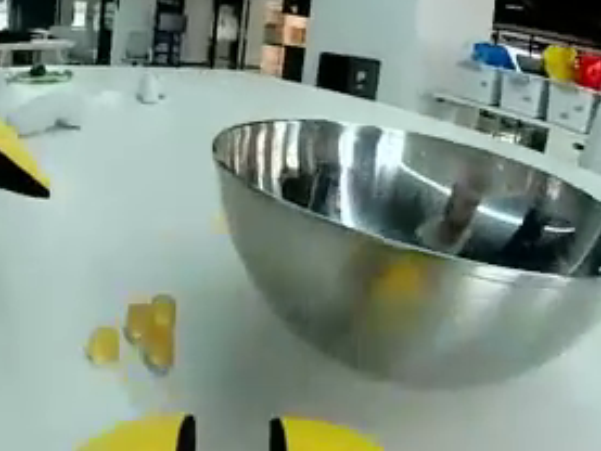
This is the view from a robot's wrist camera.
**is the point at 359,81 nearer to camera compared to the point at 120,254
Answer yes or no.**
No

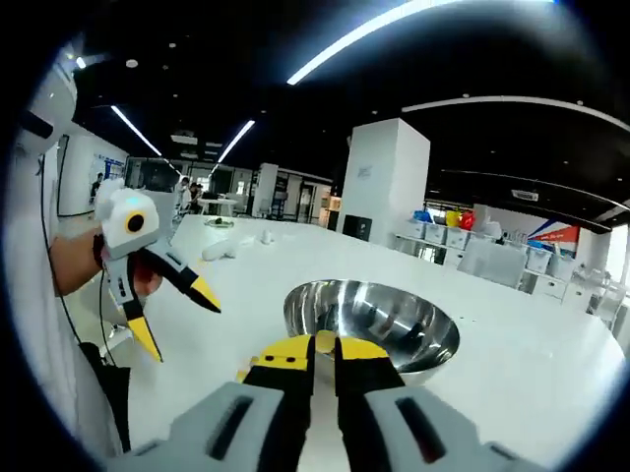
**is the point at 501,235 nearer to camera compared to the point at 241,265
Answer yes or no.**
No

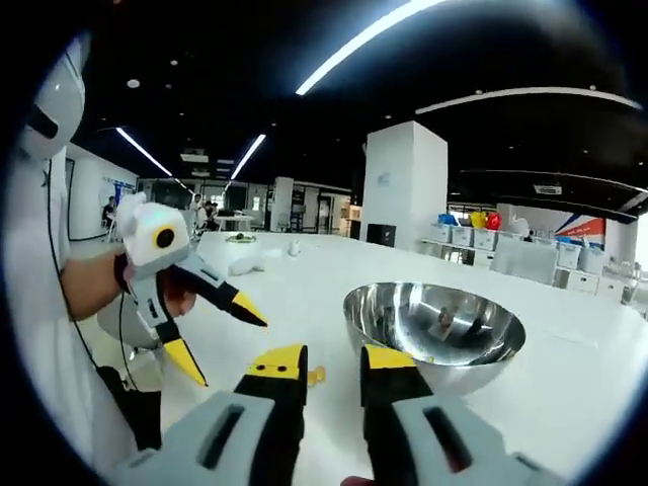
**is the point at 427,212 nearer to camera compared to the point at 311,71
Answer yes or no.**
No

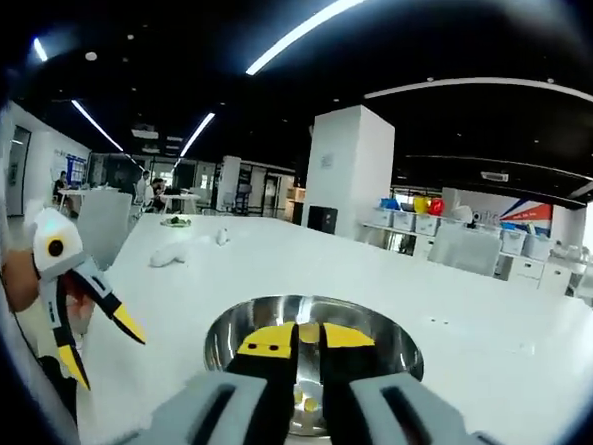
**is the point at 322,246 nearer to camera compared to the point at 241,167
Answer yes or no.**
Yes

